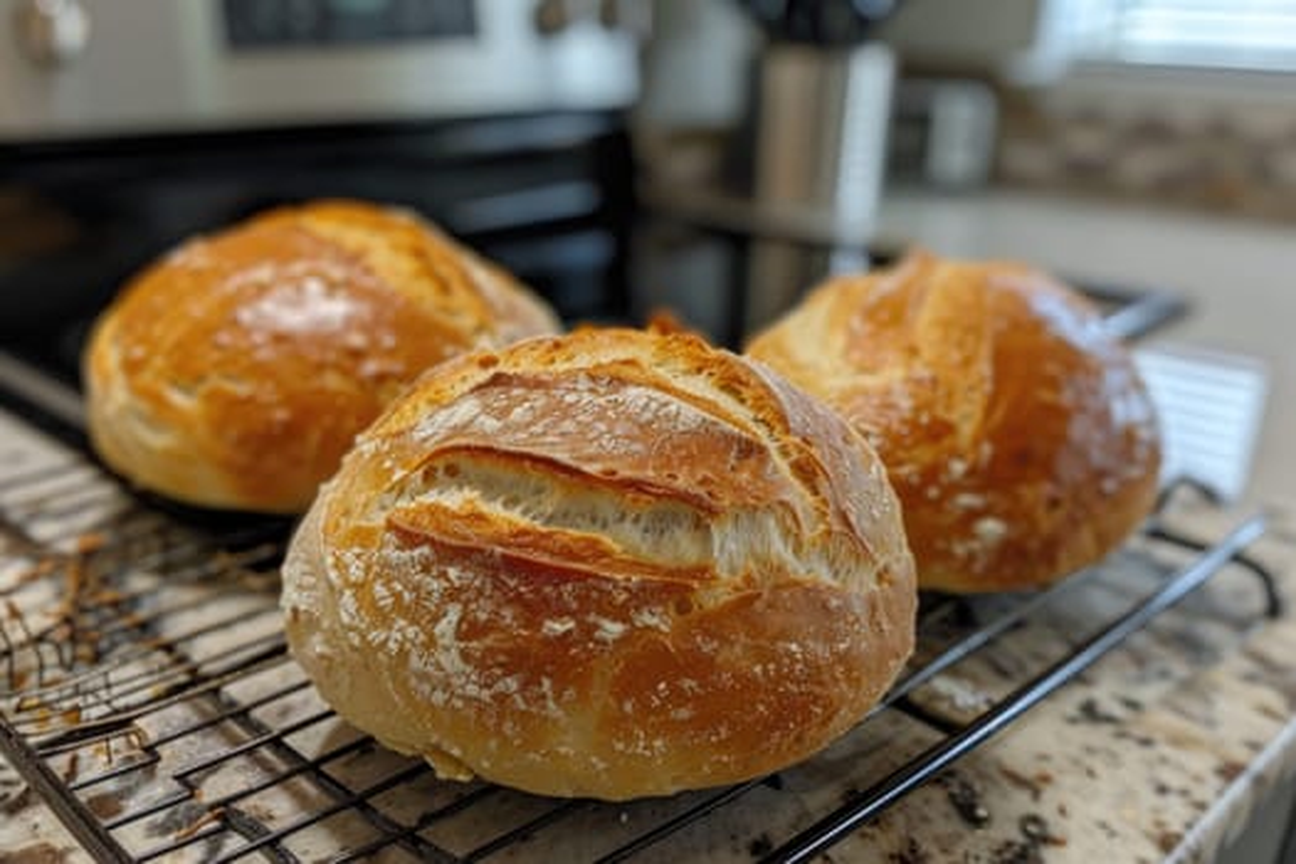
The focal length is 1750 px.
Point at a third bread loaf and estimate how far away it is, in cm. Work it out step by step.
Location: (981, 413)
Edges: (828, 285), (1129, 531)
Size in pixels = sqrt((1129 - 828)^2 + (531 - 285)^2) = 389 px
Actual size ≈ 12.7 cm
Distance from the camera = focal length * actual size / size in pixels = 1750 * 12.7 / 389 = 57.1 cm
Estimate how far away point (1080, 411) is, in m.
0.57
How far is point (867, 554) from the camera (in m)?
0.48
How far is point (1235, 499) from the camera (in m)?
0.69
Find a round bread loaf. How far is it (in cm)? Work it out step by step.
Location: (603, 571)
Edges: (287, 576), (909, 566)
Size in pixels = sqrt((909 - 287)^2 + (576 - 566)^2) = 622 px
Actual size ≈ 16.4 cm
Distance from the camera = focal length * actual size / size in pixels = 1750 * 16.4 / 622 = 46.1 cm
